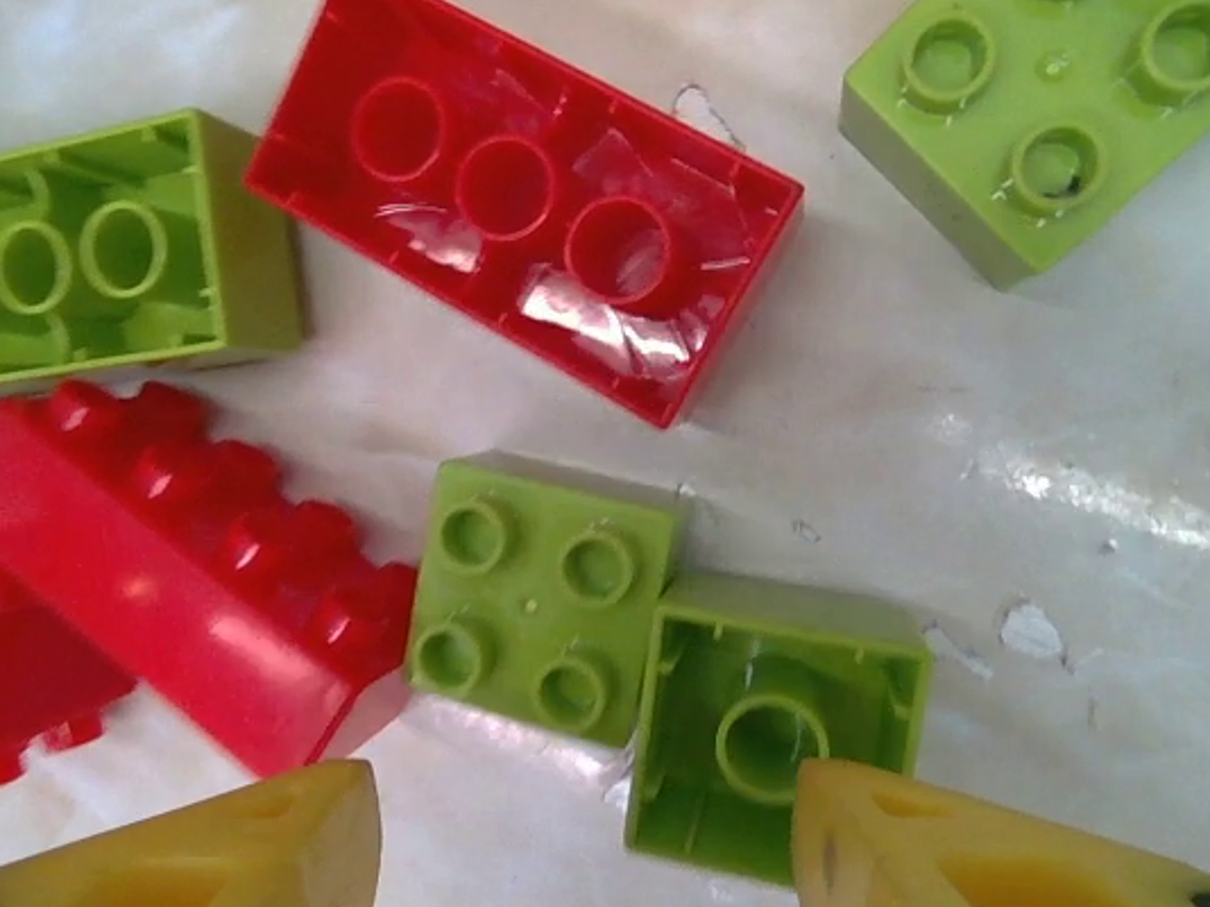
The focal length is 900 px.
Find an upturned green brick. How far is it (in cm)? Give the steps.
Pixel: (773, 742)
Endpoints: (754, 875), (806, 587)
Span in pixels = √((806 − 754)² + (875 − 587)²) = 293 px
True span ≈ 3.6 cm
Distance = focal length × true span / span in pixels = 900 × 3.6 / 293 = 11.1 cm
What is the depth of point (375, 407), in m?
0.14
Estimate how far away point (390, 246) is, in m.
0.11
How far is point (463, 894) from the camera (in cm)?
14.1
